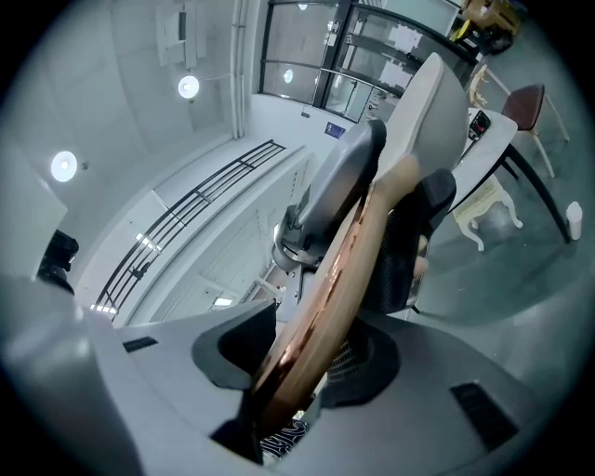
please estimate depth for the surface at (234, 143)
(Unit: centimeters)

326.3 cm.

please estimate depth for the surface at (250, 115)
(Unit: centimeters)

303.3 cm.

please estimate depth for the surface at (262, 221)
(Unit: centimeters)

337.8 cm.

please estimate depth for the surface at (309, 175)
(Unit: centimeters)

379.8 cm.

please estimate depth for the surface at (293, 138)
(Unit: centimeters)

313.7 cm.

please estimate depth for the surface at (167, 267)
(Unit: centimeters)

159.6 cm.

